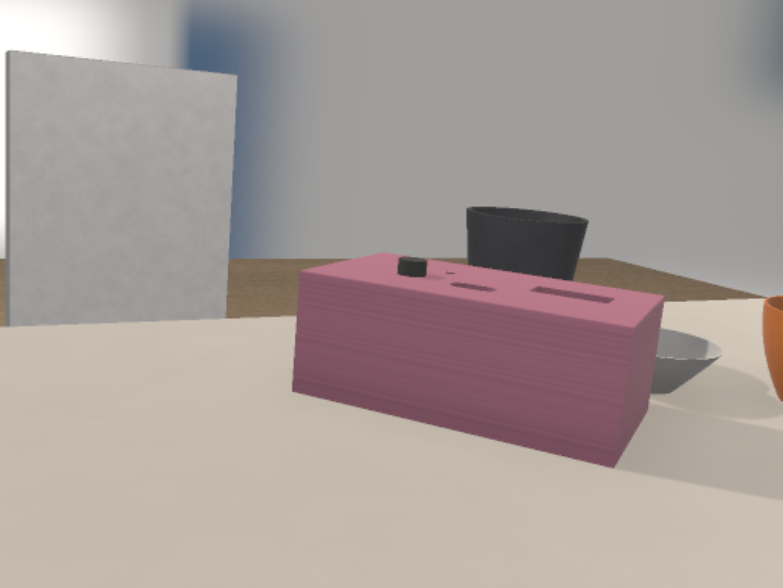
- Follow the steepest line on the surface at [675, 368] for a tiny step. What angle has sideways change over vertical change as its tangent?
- 40 deg
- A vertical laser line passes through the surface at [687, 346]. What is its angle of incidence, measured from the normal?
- 50 deg
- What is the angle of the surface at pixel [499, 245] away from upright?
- 7 deg
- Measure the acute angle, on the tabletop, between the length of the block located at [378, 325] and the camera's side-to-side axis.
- 25 deg
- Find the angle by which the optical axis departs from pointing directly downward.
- 79 deg
